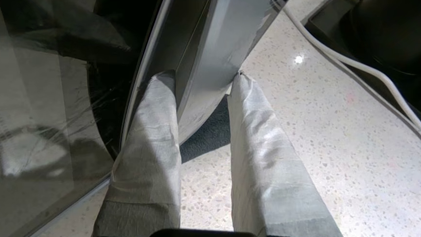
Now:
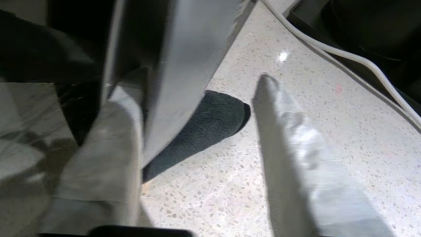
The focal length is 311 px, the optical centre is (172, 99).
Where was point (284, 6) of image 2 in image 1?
[303, 13]
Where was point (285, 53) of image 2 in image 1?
[301, 60]
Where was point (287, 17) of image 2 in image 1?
[305, 25]
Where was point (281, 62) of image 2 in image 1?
[296, 69]
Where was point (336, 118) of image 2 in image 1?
[345, 128]
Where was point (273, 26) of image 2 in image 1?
[291, 33]
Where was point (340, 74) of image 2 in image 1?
[354, 85]
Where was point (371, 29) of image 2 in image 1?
[388, 43]
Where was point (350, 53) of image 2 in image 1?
[364, 65]
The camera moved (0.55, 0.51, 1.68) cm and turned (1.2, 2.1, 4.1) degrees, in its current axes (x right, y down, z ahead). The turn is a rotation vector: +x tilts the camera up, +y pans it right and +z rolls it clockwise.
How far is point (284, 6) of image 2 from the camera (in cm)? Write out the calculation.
In image 1: (303, 13)
Lens distortion: small
Corrected for the turn = (303, 13) rotated by (-1.2, -2.1, -4.1) degrees = (283, 13)
Shift in y = 13 − 6 = 7 px, too small to triangulate
Depth by eye ≈ 42.6 cm
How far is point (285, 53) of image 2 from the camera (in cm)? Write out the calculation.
In image 1: (301, 60)
Lens distortion: small
Corrected for the turn = (301, 60) rotated by (-1.2, -2.1, -4.1) degrees = (285, 59)
Shift in y = 59 − 53 = 6 px, too small to triangulate
Depth by eye ≈ 38.3 cm
